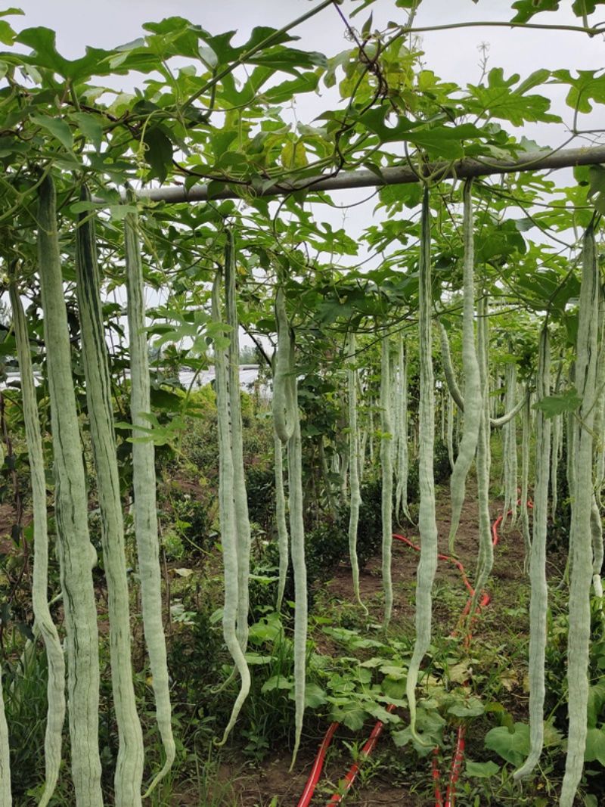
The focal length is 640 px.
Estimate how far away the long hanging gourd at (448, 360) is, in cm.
209.4
